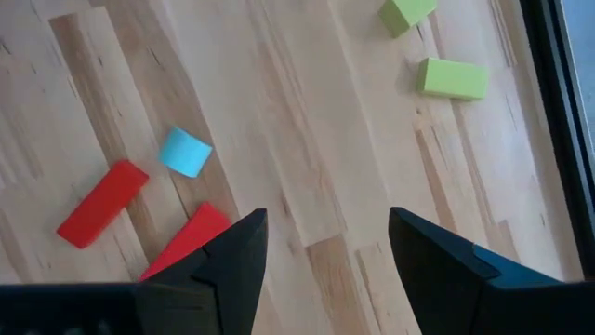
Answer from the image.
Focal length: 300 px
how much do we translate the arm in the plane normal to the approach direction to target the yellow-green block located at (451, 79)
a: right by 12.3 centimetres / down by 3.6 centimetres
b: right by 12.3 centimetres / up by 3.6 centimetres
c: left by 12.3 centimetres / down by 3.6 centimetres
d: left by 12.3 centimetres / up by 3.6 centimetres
b
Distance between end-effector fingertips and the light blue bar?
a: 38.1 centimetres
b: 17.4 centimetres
b
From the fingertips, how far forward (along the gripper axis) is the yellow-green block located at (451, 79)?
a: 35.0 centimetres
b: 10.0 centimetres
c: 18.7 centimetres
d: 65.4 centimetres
c
